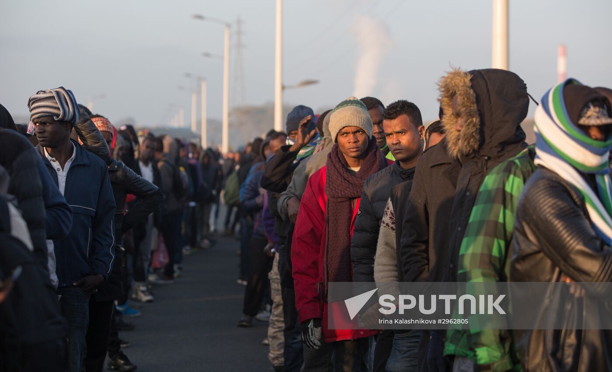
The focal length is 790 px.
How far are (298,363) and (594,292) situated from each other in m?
3.63

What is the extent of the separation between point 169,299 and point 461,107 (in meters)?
8.50

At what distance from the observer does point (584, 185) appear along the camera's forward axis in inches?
114

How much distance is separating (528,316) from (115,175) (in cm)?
405

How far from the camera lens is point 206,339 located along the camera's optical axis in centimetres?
855

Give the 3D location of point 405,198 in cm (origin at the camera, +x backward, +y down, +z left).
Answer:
(-418, 7, -53)

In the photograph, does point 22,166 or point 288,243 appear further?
point 288,243

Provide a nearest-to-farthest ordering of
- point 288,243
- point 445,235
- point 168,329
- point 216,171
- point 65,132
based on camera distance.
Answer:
1. point 445,235
2. point 65,132
3. point 288,243
4. point 168,329
5. point 216,171

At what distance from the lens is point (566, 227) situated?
2.79 m

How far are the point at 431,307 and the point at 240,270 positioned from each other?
29.6 ft

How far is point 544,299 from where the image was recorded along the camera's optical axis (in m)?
2.88

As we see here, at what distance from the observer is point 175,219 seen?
13102 mm

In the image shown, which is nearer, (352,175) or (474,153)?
(474,153)

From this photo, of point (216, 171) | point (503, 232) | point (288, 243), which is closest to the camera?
point (503, 232)

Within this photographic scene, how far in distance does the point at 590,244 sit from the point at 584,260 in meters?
0.06

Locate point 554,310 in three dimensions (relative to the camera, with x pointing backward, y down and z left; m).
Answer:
(-2.85, 0.45, -0.90)

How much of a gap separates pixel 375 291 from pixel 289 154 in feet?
7.60

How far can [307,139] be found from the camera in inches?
263

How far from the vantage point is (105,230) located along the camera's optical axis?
16.5 feet

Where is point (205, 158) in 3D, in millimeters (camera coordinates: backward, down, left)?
(-18656, -654, 2381)

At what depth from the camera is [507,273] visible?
3.14 m

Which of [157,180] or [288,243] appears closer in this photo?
[288,243]

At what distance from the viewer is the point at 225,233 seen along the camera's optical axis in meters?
22.0
